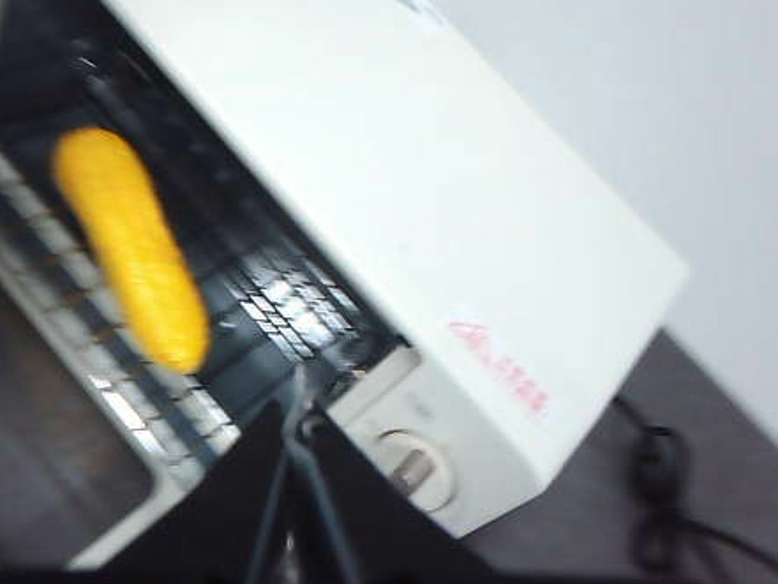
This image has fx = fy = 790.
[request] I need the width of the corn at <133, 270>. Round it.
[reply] roughly 4 cm
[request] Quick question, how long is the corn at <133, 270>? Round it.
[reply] roughly 13 cm
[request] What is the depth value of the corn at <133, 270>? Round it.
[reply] roughly 37 cm
